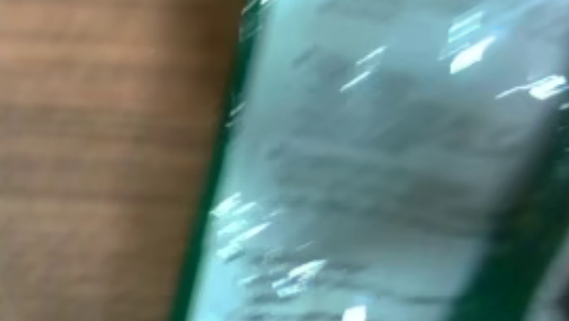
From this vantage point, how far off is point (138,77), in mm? Estimated at 115 millimetres.
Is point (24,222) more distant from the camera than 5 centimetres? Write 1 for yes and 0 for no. 1
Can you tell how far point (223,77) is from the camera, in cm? Close to 12.1 centimetres.
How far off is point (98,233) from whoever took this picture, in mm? Roughly 121 millimetres from the viewpoint.
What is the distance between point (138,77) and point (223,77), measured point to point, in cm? That's roughly 1.5 centimetres.
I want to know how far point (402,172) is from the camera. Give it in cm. About 13.1 centimetres.
